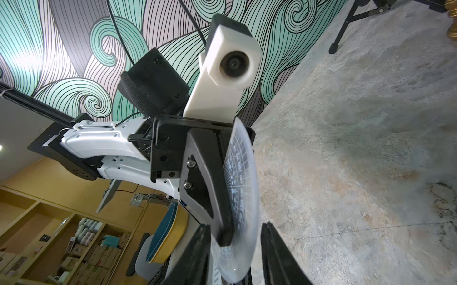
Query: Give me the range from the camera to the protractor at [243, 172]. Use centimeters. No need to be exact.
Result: 9 cm, roughly.
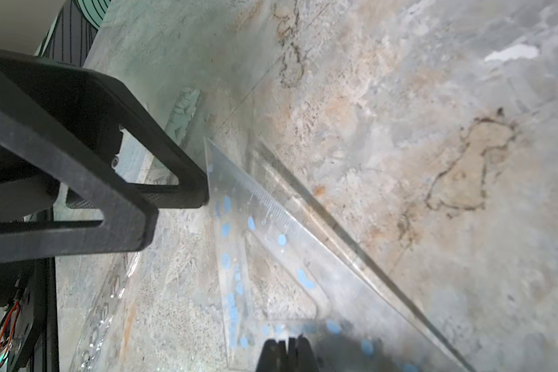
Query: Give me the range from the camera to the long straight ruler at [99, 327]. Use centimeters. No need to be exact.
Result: 21 cm, roughly.
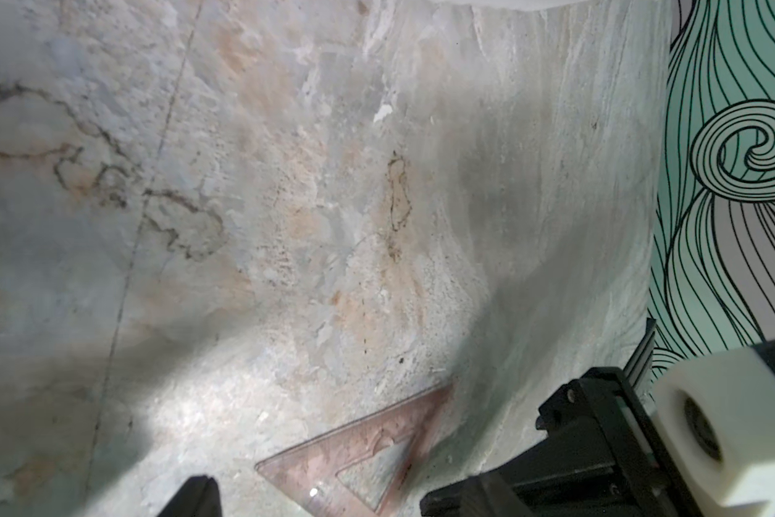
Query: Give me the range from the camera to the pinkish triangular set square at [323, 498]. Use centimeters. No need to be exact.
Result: 15 cm, roughly.
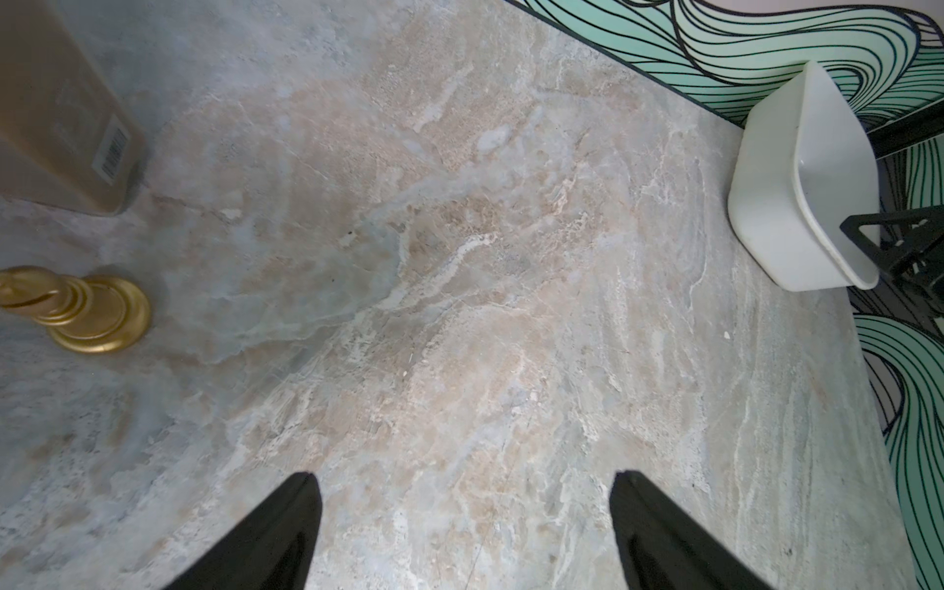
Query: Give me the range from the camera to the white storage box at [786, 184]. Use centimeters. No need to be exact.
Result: 32 cm, roughly.
